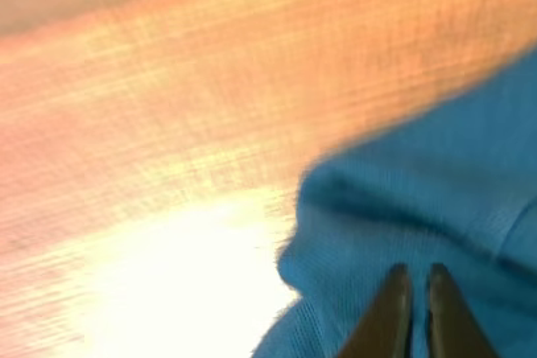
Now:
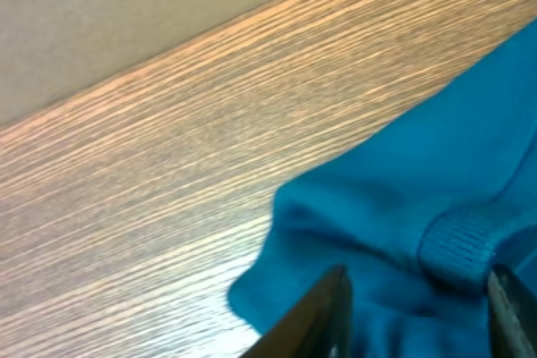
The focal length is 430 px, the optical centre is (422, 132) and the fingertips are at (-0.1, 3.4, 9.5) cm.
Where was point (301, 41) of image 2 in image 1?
[331, 13]
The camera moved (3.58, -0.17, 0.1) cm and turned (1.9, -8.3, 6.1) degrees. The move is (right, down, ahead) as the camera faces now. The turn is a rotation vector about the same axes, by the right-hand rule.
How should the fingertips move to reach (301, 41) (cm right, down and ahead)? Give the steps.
Match in image 1: (331, 13)
Lens distortion: small
With the camera's turn undone = (331, 13) rotated by (-1.9, 8.3, -6.1) degrees = (384, 37)
Shift in x = 384 - 301 = 83 px
Pixels from centre = 384 - 422 = -38 px
Depth = (focal length · move right - pixels from centre · move ahead) / shift = (430 · 3.58 - (-38) · 0.1) / 83 = (1539.4 - (-3.8)) / 83 = 1543.2 / 83 = 18.6 cm
Right of the camera = (x - centre x) · depth / focal length = (301 - 422) · 18.6 / 430 = -5.2 cm
Down from the camera = (y - centre y) · depth / focal length = (41 - 132) · 18.6 / 430 = -3.9 cm
From the fingertips = (right, down, depth) - fingertips = (-5.2, -3.9, 18.6) - (-0.1, 3.4, 9.5) = (-5.1, -7.3, 9.1) cm
If I closed now, would that point be between the fingertips? no
